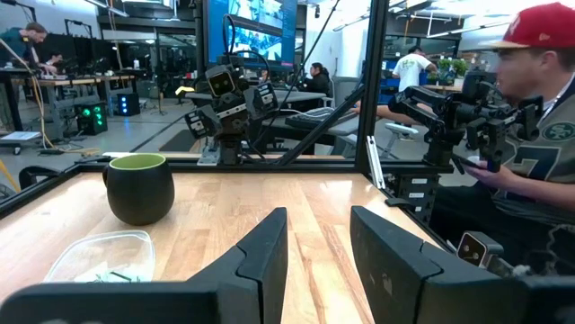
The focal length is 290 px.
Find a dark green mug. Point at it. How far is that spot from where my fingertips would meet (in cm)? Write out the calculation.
Where the fingertips would meet: at (317, 215), depth ≈ 11.0 cm
Dark green mug: at (137, 175), depth ≈ 44.8 cm
Ahead = object depth - fingertip depth = 44.8 - 11.0 = 33.8 cm
Right of the fingertips ≈ -24.7 cm
Down from the fingertips ≈ -0.3 cm
Straight-line distance = √(ahead² + right² + down²) = √(33.8² + (-24.7)² + (-0.3)²) = 41.9 cm
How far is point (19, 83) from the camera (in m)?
3.321
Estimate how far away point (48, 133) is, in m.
3.571
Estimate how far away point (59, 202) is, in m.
0.550
